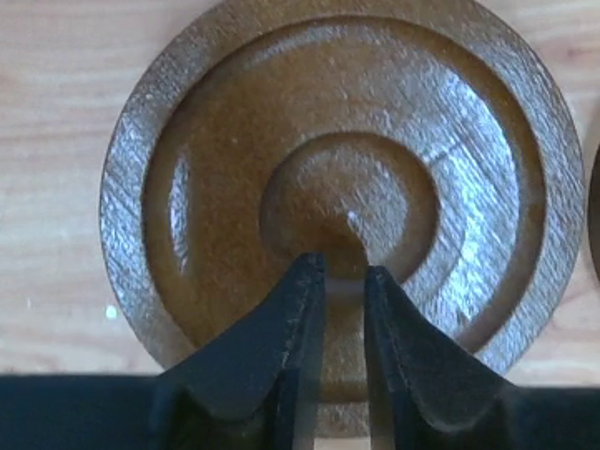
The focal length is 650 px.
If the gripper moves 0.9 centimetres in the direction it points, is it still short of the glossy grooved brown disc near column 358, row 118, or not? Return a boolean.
True
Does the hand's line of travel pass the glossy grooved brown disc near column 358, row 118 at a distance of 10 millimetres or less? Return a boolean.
False
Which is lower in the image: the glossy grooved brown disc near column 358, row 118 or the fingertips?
The fingertips
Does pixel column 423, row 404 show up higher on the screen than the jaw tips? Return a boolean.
False
